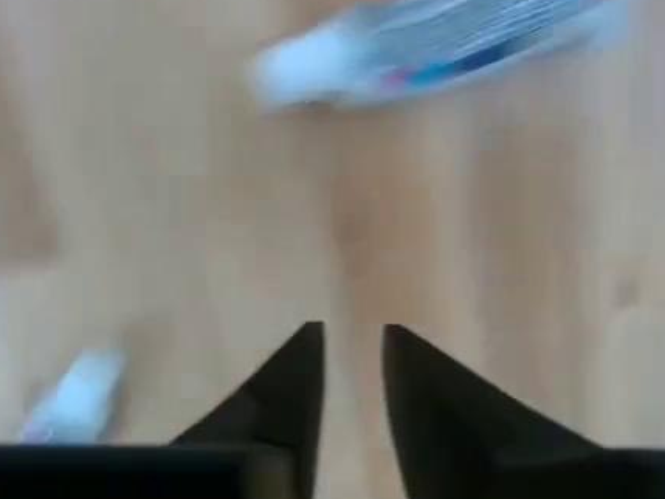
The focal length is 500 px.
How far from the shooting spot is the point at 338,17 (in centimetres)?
13.8

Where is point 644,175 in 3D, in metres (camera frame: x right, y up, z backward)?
(0.095, 0.022, -0.158)

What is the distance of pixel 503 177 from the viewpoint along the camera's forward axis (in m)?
0.160

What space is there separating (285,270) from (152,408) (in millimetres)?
76

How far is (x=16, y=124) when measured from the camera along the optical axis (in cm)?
16.0

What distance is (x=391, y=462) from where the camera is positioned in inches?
7.41

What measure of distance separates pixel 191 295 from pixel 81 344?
0.048 m

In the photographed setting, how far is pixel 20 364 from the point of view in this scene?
183 mm

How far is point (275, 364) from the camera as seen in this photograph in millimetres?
81

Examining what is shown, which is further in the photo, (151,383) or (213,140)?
(151,383)

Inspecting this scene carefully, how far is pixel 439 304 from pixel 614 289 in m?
0.057

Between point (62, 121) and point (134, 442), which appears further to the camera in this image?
point (134, 442)

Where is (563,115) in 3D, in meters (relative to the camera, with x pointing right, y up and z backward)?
(0.069, 0.040, -0.155)

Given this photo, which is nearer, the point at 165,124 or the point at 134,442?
the point at 165,124

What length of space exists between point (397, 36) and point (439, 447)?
104 mm

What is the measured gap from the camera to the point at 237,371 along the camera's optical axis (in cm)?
18.0

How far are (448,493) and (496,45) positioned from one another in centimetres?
11.0

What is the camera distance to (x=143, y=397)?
18.5 centimetres

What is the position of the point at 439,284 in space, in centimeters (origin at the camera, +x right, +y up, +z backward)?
(3.5, -1.2, -16.9)

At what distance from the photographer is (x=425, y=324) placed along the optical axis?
17.3 cm

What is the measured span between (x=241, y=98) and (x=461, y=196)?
76 millimetres
